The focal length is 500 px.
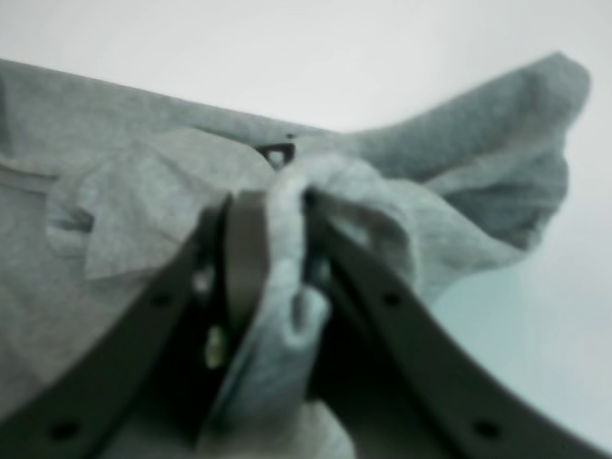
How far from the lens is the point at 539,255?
282mm

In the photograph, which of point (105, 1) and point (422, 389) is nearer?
point (422, 389)

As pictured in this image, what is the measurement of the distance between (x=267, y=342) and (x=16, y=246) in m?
0.31

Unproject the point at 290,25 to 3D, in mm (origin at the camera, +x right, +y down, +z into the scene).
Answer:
(-12, -146, 366)

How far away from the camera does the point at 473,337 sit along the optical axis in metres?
0.27

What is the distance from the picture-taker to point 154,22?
385mm

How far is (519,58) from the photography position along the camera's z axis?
333 millimetres

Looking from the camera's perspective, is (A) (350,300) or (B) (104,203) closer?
(A) (350,300)

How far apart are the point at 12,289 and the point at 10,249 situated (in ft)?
0.10

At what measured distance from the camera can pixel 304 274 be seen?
3.64 inches

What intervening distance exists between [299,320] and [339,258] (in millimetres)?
14

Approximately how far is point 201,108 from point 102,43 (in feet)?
0.37

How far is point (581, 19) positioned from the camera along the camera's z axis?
1.108 feet

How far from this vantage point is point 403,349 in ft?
0.23

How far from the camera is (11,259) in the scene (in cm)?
32.4

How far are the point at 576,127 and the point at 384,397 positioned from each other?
293 millimetres

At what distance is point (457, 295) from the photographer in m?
0.28

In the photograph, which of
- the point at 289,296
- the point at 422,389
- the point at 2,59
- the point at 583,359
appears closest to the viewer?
the point at 422,389

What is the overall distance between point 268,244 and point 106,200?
0.25 meters

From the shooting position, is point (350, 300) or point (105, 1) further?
point (105, 1)

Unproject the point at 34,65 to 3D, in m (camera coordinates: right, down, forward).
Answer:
(-0.212, -0.128, 0.382)

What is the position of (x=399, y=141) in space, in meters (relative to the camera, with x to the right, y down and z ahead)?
(0.046, -0.043, 0.252)

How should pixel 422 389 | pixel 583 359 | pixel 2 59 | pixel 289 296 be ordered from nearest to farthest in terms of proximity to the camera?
pixel 422 389 → pixel 289 296 → pixel 583 359 → pixel 2 59
